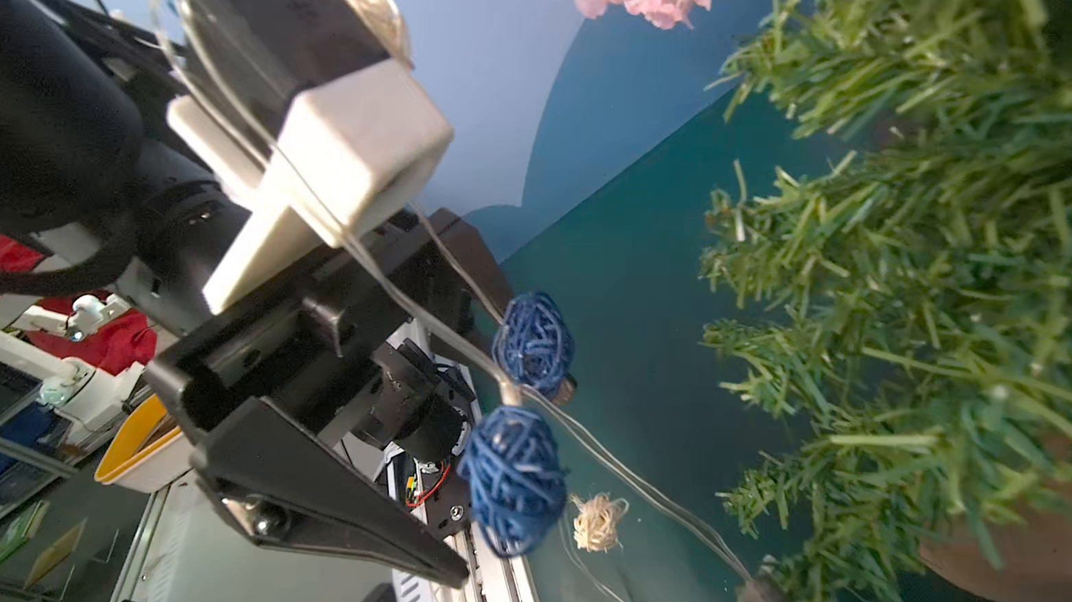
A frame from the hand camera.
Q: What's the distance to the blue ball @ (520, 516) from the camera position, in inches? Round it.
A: 5 inches.
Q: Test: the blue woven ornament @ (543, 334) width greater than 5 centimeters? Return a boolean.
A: False
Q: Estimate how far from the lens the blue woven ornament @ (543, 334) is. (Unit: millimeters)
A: 154 millimeters.
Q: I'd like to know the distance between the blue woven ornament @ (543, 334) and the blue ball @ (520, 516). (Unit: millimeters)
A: 58 millimeters.
